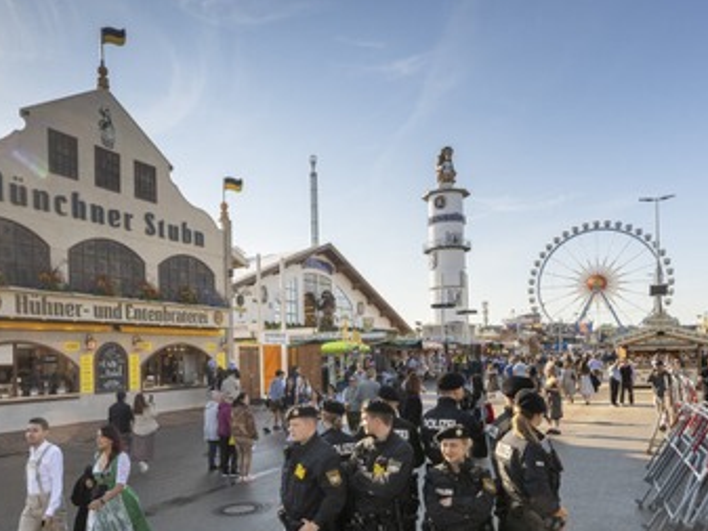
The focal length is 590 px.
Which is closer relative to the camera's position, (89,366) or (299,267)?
(89,366)

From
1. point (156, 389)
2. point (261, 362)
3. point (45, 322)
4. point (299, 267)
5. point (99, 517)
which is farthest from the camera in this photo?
point (299, 267)

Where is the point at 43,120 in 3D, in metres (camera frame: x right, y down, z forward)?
(-9.48, -4.37, 18.53)

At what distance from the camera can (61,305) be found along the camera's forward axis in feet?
58.0

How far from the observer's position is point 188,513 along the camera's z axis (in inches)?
351

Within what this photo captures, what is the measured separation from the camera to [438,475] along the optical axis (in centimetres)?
417

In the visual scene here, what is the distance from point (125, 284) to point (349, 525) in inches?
695

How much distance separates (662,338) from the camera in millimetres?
30308

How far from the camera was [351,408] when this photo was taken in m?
13.1

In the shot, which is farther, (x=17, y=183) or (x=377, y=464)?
(x=17, y=183)

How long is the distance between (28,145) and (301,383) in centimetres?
1089

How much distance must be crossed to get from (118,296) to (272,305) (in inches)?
545

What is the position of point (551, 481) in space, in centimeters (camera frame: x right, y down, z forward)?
(147, 161, 420)

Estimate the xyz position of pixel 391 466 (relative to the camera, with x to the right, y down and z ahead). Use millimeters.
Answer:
(299, 1569, 4439)

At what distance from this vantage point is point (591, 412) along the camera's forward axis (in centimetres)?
1876

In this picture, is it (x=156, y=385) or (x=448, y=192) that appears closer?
(x=156, y=385)

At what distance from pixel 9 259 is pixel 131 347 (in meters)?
4.76

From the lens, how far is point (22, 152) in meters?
17.8

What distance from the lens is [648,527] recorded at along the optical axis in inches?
280

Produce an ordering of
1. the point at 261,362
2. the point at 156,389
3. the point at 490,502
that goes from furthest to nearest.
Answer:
the point at 261,362
the point at 156,389
the point at 490,502

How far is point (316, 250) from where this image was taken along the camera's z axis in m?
35.1

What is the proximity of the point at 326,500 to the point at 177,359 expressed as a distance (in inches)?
746

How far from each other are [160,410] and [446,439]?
1860 cm
